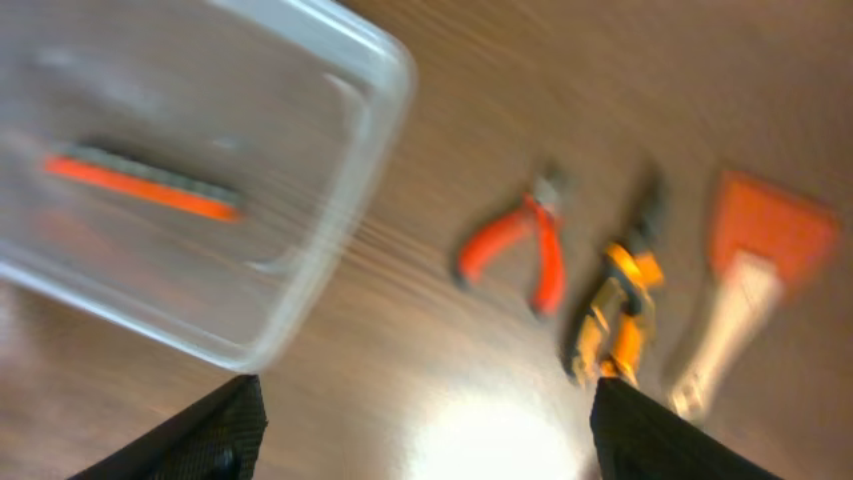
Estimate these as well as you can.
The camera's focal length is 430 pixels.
> Hey, the gripper's getting a bit close to the orange-and-black pliers at pixel (531, 219) — which way should it scoot sideways to back off?
(a) left
(b) right
a
> To reach the orange-and-black pliers at pixel (531, 219), which way would the container at pixel (244, 92) need to slide across the image, right or left?
(a) left
(b) right
b
> The direction from the container at pixel (244, 92) to the orange-and-black pliers at pixel (531, 219) in the image: down or up?
(a) up
(b) down
b
> Would the gripper fingertips overshoot the orange-and-black pliers at pixel (531, 219) given a forward move of 100 millimeters?
(a) Yes
(b) No
b
